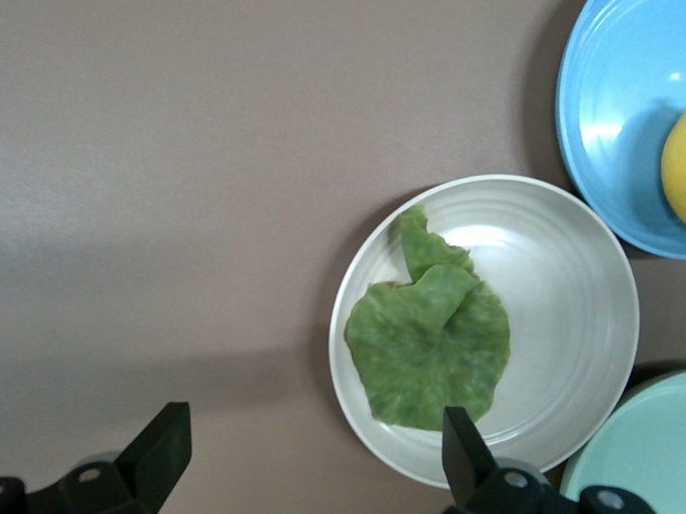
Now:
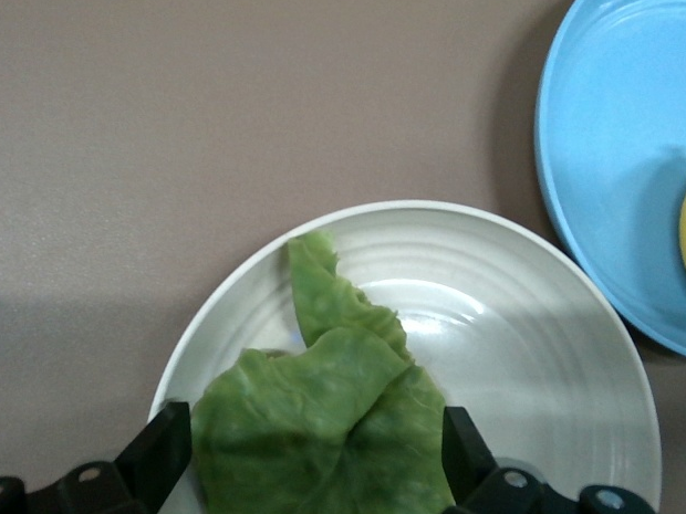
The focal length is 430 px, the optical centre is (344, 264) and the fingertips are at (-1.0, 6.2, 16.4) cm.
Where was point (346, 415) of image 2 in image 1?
[442, 316]
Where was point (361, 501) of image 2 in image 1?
[452, 364]
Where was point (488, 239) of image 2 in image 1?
[526, 193]
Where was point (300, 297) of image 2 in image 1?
[408, 249]
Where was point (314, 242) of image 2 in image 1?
[414, 213]
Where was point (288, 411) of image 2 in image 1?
[405, 318]
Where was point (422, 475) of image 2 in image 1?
[488, 347]
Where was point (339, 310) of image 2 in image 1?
[433, 253]
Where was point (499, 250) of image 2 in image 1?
[533, 199]
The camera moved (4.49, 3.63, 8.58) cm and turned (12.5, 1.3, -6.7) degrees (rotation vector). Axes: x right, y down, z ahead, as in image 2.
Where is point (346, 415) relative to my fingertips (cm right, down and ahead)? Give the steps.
Match in image 1: (442, 316)
Lens distortion: small
Without the rotation = (442, 316) rotated by (-12.5, -1.3, 6.7) degrees = (424, 426)
Parallax in x = 424 - 346 = 78 px
Pixels from centre = 424 - 344 = 80 px
Depth = (focal length * move right - pixels from centre * move ahead) / parallax = (430 * 4.49 - 80 * 8.58) / 78 = (1930.7 - 686.4) / 78 = 1244.3 / 78 = 16.0 cm
Right of the camera = (x - centre x) * depth / focal length = (346 - 344) * 16.0 / 430 = 0.1 cm
Down from the camera = (y - centre y) * depth / focal length = (415 - 264) * 16.0 / 430 = 5.6 cm
From the fingertips = (right, down, depth) - fingertips = (0.1, 5.6, 16.0) - (-1.0, 6.2, 16.4) = (1.1, -0.6, -0.4) cm
Between the fingers? yes
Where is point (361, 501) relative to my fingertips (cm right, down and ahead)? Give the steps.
Match in image 1: (452, 364)
Lens distortion: small
Without the rotation = (452, 364) rotated by (-12.5, -1.3, 6.7) degrees = (431, 482)
Parallax in x = 431 - 361 = 70 px
Pixels from centre = 431 - 344 = 87 px
Depth = (focal length * move right - pixels from centre * move ahead) / parallax = (430 * 4.49 - 87 * 8.58) / 70 = (1930.7 - 746.46) / 70 = 1184.24 / 70 = 16.9 cm
Right of the camera = (x - centre x) * depth / focal length = (361 - 344) * 16.9 / 430 = 0.7 cm
Down from the camera = (y - centre y) * depth / focal length = (501 - 264) * 16.9 / 430 = 9.3 cm
From the fingertips = (right, down, depth) - fingertips = (0.7, 9.3, 16.9) - (-1.0, 6.2, 16.4) = (1.7, 3.1, 0.5) cm
Between the fingers? no
